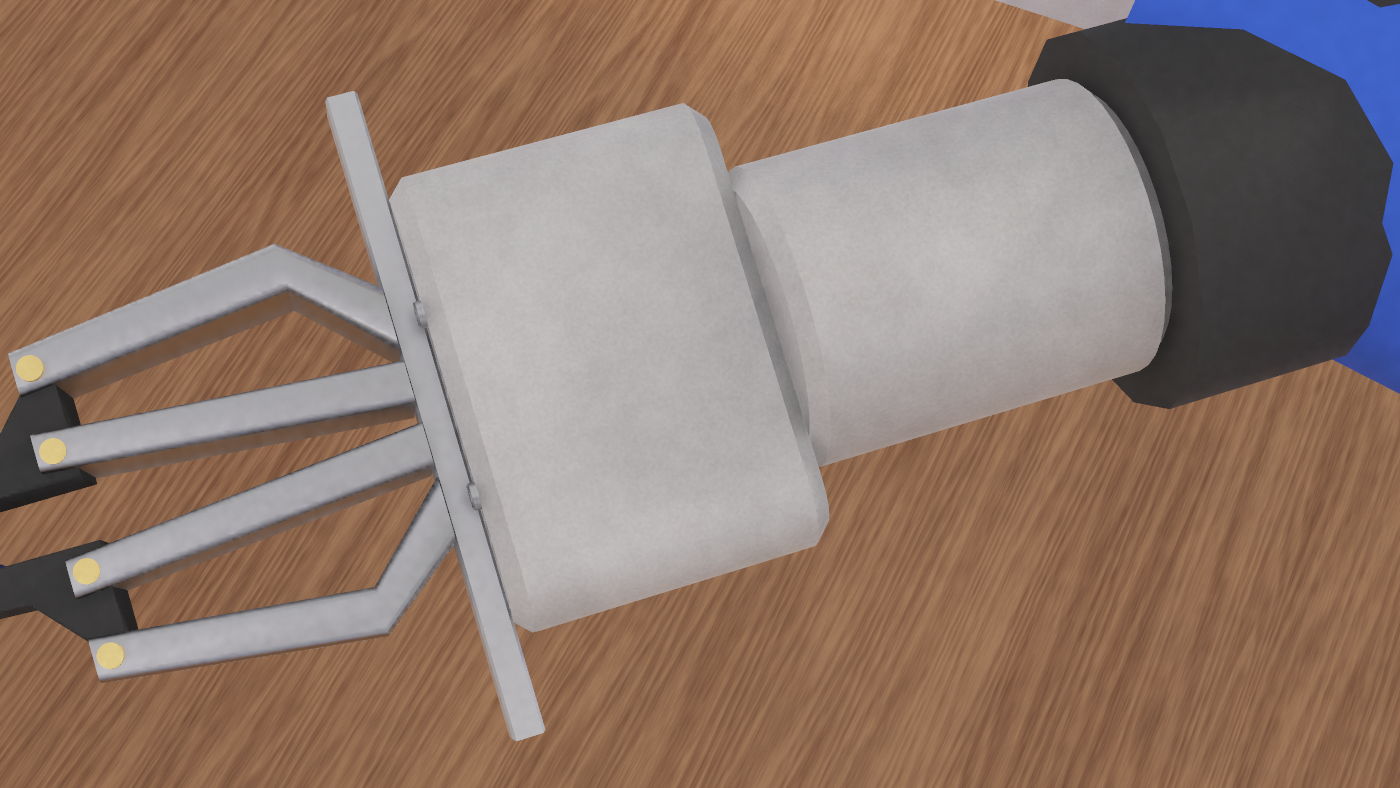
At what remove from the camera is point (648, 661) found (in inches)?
48.93

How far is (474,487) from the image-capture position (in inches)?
14.54

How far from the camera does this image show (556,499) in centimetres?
36.9

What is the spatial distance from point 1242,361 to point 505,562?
141 mm

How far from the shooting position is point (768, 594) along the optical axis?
126.5cm

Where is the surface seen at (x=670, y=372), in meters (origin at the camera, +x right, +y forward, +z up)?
(-0.005, 0.375, 0.004)

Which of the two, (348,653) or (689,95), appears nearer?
(348,653)

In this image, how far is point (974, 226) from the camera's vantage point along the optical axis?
1.219ft

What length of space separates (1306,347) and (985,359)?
65 millimetres

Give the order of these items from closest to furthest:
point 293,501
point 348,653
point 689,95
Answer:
point 293,501, point 348,653, point 689,95

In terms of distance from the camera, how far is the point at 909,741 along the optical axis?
1211mm

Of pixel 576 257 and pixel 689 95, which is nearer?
pixel 576 257

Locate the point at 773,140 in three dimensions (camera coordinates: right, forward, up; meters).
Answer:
(0.051, 1.458, 0.177)

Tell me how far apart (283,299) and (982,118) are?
5.21 inches

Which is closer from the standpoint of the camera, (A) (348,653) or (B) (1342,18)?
(B) (1342,18)

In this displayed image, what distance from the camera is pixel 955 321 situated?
0.372m

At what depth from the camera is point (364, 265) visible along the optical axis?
1.408 meters

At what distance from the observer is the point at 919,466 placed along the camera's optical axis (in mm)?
1311

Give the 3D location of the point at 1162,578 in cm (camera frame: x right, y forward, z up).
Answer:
(28.0, 126.4, -11.2)

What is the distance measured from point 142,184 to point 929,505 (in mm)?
593

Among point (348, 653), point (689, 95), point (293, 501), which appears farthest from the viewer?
point (689, 95)

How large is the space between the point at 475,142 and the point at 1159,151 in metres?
1.124

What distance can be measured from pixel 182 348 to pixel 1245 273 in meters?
0.193
